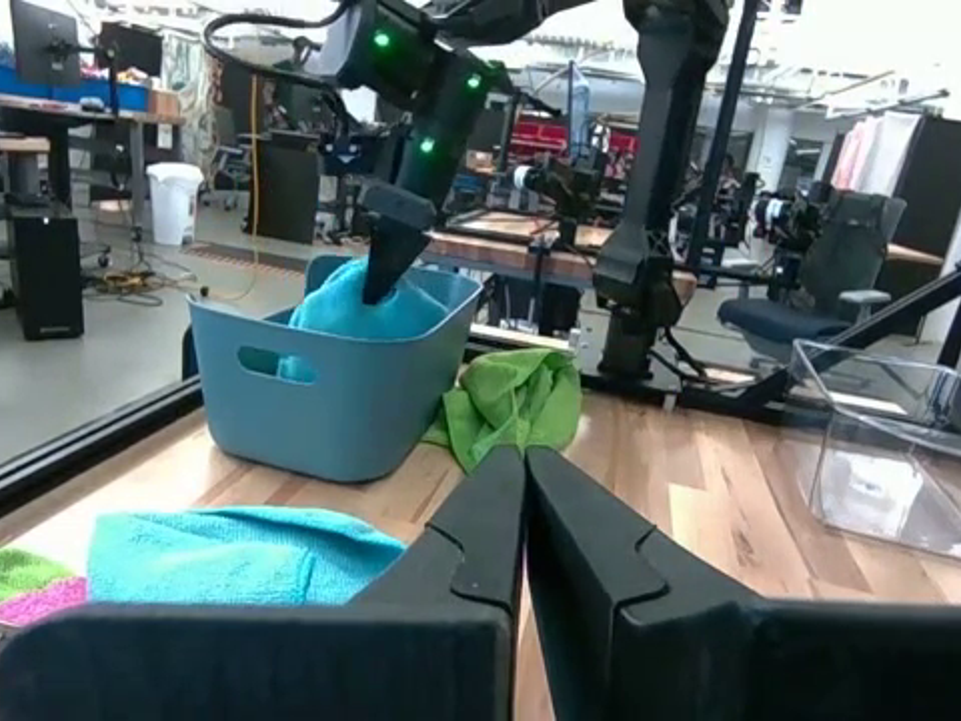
Q: Which half of the photo could be discarded by mistake without losing the part of the teal towel seen at [267, 553], left or right?
A: right
Q: After exchanging the two side halves of this picture, would the right half contain the part of the teal towel seen at [267, 553]?
A: yes
